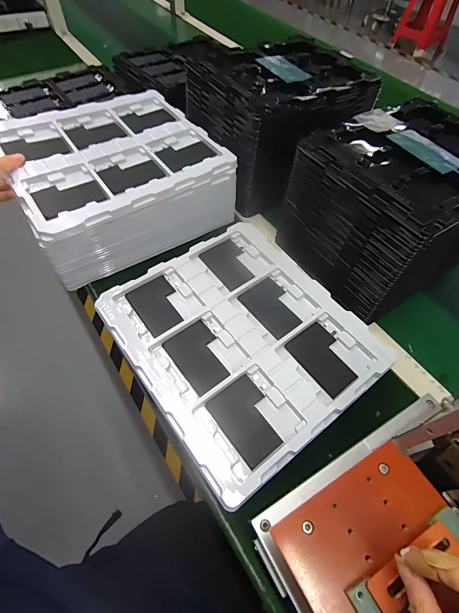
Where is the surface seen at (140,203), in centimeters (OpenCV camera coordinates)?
(-12.9, -14.9, 47.1)

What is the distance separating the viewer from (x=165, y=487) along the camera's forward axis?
3.675 ft

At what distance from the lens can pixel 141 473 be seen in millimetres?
1138

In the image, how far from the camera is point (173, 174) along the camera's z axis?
509 mm

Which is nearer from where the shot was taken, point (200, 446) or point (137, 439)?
point (200, 446)

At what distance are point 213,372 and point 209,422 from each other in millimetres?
60

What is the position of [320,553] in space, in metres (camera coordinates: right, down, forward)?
(0.072, 0.196, 0.258)

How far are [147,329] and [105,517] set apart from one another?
3.194ft

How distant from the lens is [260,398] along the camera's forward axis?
0.393 m

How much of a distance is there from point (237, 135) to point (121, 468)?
111.4cm

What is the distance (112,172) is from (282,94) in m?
0.291

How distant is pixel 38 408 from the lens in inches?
45.82

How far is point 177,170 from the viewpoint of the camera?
20.42 inches

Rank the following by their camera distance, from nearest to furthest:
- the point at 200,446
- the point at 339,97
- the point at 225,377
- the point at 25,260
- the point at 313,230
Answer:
the point at 200,446 < the point at 225,377 < the point at 313,230 < the point at 339,97 < the point at 25,260

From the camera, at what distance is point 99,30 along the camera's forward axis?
1587 millimetres

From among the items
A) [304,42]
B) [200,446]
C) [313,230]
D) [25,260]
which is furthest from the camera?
[25,260]

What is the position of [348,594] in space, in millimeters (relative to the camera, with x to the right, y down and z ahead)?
(88, 214, 241)

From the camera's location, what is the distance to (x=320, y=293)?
0.472m

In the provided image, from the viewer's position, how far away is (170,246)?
570mm

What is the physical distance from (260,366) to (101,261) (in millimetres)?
301

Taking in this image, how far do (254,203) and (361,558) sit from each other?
0.526 metres

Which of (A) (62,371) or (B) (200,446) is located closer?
(B) (200,446)

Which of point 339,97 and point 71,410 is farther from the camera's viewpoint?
point 71,410
